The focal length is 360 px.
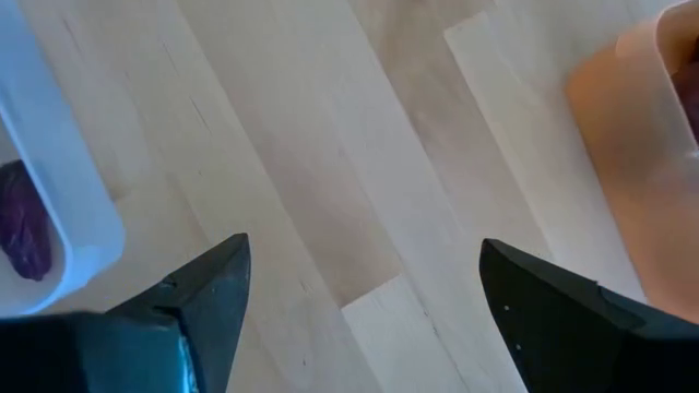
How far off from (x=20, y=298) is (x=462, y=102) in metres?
0.278

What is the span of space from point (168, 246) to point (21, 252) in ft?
0.226

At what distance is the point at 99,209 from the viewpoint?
194 millimetres

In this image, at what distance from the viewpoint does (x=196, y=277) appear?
0.238 ft

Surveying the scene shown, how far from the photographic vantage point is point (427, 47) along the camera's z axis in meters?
0.230

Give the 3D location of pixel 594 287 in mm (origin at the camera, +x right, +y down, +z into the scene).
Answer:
(49, 18, 70)

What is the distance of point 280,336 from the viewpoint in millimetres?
208

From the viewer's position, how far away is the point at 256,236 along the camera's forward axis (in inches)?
8.22

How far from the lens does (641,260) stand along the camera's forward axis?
0.787ft

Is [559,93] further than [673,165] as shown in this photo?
Yes

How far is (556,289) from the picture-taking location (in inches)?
2.77

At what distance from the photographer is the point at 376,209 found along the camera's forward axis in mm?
220

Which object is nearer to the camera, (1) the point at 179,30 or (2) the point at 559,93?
(1) the point at 179,30

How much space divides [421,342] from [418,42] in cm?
19.0

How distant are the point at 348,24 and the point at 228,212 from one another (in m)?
0.137

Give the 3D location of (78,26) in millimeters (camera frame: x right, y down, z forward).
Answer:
(-154, -97, 201)

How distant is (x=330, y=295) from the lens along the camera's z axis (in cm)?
21.3

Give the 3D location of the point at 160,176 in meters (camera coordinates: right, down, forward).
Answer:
(-0.108, -0.012, 0.203)

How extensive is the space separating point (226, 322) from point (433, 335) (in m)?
0.173

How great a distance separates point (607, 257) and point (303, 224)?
0.680 feet

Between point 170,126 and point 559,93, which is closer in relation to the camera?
point 170,126
